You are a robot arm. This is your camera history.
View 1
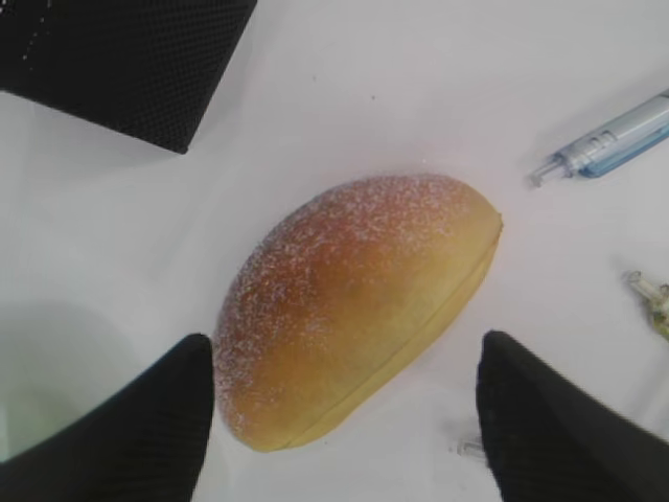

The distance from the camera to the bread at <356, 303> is 6 inches.
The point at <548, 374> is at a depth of 4 inches.
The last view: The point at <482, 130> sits 8 inches from the camera.
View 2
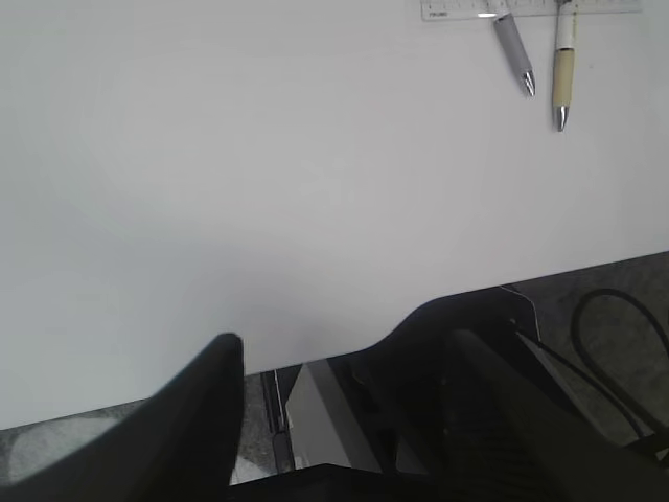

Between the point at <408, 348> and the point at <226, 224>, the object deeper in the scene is the point at <408, 348>.
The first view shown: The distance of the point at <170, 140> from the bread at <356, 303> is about 4 inches.
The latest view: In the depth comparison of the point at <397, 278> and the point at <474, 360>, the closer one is the point at <474, 360>.
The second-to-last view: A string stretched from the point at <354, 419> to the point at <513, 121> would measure 5 inches.
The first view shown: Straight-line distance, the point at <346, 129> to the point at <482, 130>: 2 inches.
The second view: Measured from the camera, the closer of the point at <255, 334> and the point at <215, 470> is the point at <215, 470>.
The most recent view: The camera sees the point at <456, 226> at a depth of 14 inches.
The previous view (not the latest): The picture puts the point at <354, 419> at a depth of 8 inches.
